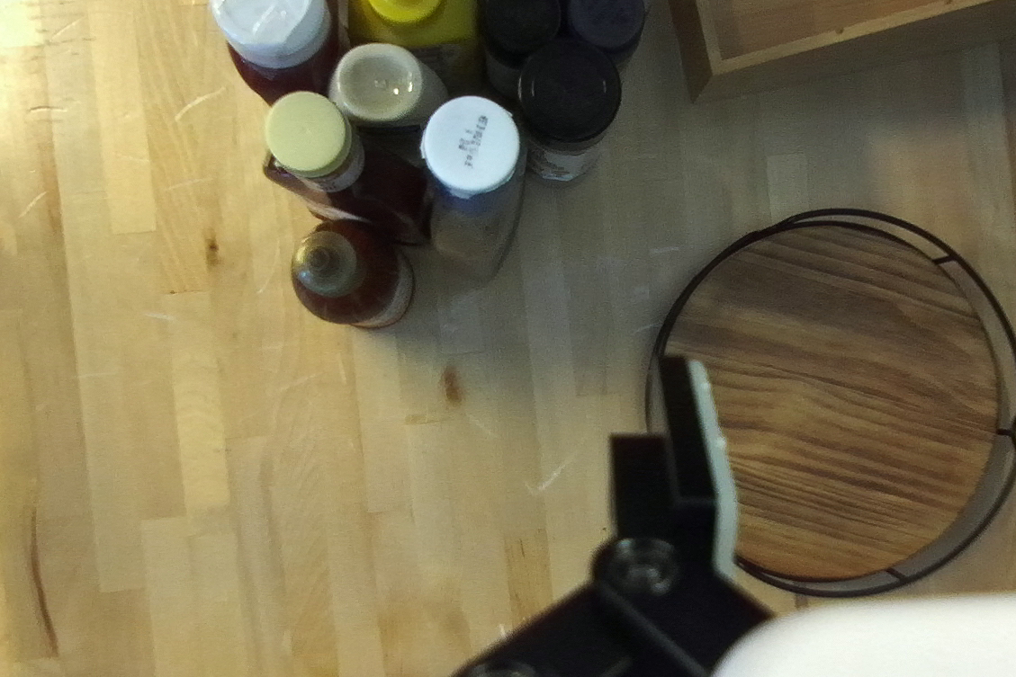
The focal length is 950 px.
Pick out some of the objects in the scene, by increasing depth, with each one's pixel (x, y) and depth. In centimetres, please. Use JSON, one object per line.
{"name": "white capped bottle", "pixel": [472, 148], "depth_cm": 40.5}
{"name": "black capped spice jar", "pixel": [570, 93], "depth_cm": 49.2}

